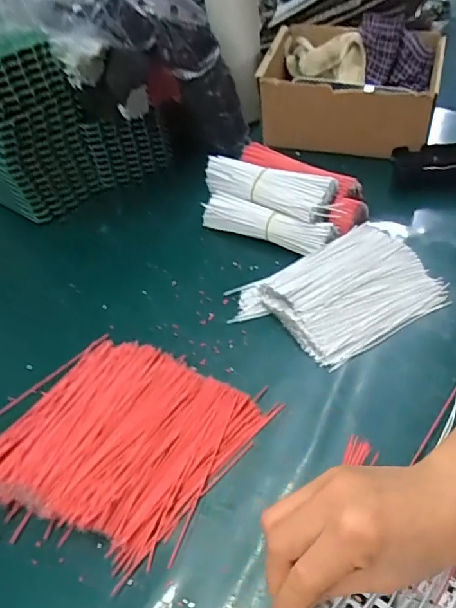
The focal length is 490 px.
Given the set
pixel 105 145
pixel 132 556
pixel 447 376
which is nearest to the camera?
pixel 132 556

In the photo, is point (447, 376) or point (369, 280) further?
point (369, 280)

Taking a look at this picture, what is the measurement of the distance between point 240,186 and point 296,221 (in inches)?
3.42

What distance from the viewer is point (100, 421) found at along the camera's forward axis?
1.228 ft

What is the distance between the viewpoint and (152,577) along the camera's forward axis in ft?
0.984

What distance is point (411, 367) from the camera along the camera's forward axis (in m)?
0.405

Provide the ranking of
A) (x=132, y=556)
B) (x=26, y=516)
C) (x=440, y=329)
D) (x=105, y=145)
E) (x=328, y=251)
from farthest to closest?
(x=105, y=145) → (x=328, y=251) → (x=440, y=329) → (x=26, y=516) → (x=132, y=556)

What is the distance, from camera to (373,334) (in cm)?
43.4

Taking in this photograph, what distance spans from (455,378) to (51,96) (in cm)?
50.8

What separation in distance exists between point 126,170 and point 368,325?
389mm

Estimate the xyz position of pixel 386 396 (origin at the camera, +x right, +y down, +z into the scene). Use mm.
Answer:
(134, 78, 388)

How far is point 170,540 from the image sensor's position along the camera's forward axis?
0.317 m

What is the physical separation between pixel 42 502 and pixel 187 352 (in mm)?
175

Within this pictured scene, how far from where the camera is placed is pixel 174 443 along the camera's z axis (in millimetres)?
362

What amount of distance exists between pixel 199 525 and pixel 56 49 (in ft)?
1.677

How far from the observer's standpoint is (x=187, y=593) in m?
0.288

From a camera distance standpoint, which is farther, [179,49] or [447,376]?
[179,49]

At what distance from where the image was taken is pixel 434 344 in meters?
0.420

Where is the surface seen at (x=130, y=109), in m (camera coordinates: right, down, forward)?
(-0.104, -0.210, 0.617)

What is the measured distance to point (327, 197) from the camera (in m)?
0.541

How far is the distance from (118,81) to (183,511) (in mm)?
482

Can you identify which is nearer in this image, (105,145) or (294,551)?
(294,551)

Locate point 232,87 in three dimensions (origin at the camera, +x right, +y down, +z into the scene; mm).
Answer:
(12, -263, 678)
